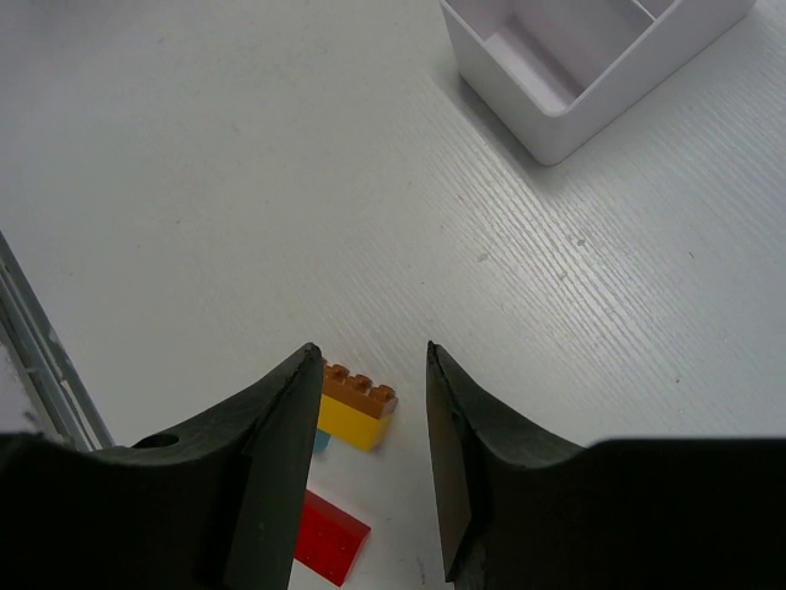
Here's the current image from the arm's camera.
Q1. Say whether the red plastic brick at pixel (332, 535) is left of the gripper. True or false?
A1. True.

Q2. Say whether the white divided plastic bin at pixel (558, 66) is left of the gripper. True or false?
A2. False.

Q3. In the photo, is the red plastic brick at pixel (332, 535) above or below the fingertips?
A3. Below.

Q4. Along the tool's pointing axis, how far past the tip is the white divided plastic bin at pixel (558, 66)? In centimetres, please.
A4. Roughly 21 centimetres.

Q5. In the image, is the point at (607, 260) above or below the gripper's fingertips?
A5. Above.

